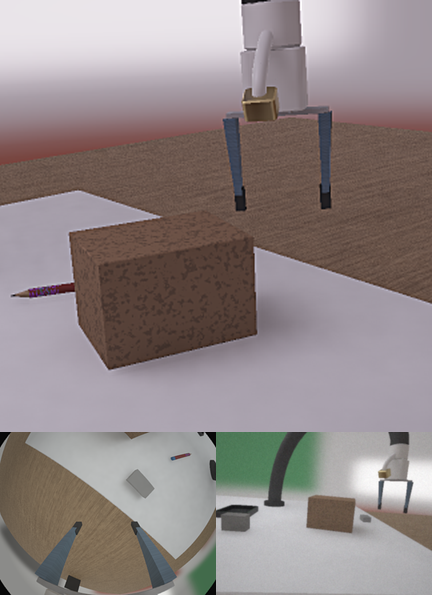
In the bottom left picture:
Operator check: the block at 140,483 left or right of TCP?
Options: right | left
right
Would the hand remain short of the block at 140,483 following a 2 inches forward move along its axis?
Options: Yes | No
No
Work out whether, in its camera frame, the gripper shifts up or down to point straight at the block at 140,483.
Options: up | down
up
